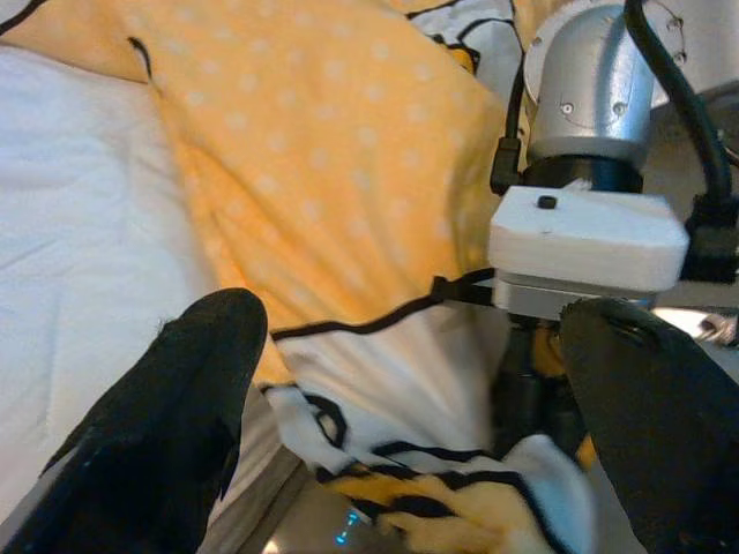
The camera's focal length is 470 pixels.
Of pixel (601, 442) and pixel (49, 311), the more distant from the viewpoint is pixel (49, 311).
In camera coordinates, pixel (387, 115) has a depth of 0.26 metres.
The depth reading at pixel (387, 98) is 0.27 metres.
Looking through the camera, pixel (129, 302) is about 0.26 metres away.
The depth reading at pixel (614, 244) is 0.12 metres.
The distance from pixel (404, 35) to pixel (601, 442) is 0.27 metres.
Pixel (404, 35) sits 0.29 metres from the camera.
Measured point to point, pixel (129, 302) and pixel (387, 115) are 0.18 metres apart.
